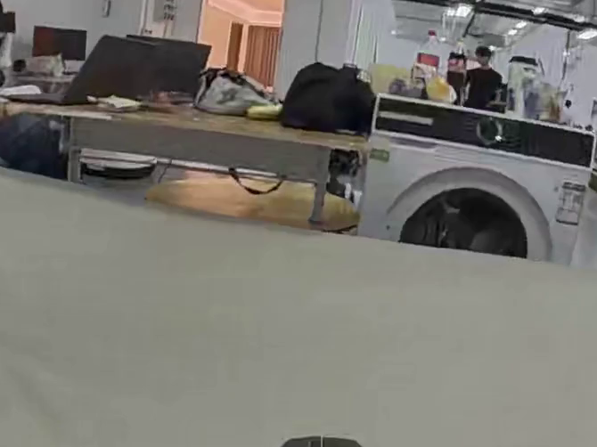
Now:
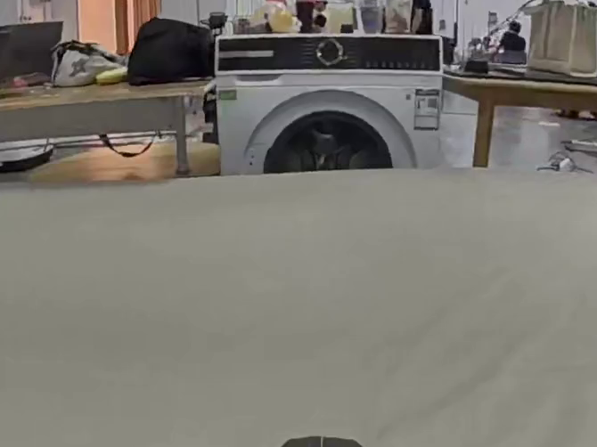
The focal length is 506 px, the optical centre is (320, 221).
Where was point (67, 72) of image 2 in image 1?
[215, 98]
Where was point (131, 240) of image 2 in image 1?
[311, 299]
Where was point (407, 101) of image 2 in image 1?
[554, 192]
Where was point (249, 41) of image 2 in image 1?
[411, 105]
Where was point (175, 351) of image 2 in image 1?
[409, 443]
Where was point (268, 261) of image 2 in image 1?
[466, 350]
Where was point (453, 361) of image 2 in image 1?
out of view
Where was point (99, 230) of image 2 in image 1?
[271, 279]
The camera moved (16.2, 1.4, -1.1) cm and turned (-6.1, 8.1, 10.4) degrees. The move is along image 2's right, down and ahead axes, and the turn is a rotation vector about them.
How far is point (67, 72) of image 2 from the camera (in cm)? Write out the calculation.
Same point in image 1: (215, 98)
Lens distortion: too large to triangulate
Depth by eye: about 128.3 cm
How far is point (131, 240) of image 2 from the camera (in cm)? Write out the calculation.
Same point in image 1: (311, 299)
Lens distortion: too large to triangulate
Depth by eye: about 64.2 cm
